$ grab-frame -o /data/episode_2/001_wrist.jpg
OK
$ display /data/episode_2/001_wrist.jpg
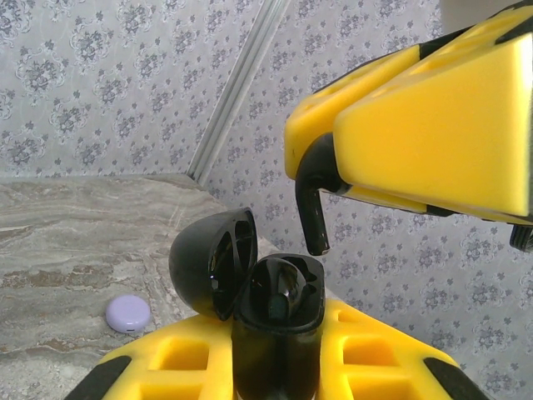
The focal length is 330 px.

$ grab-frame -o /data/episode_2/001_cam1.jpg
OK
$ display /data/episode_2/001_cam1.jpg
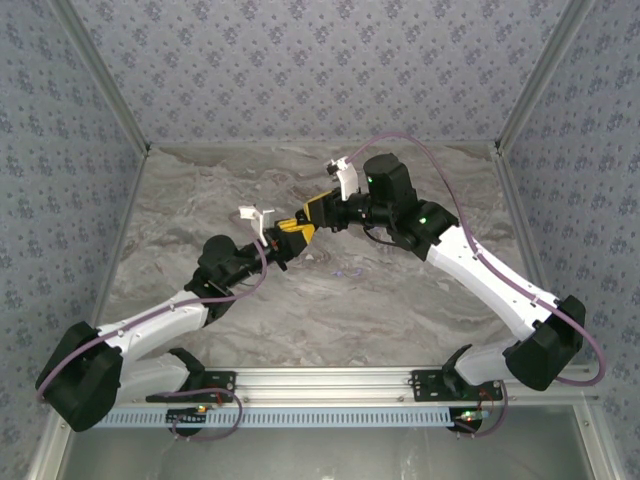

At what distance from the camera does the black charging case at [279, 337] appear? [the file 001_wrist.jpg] 6.4 centimeters
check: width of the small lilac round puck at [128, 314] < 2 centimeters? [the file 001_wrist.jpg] No
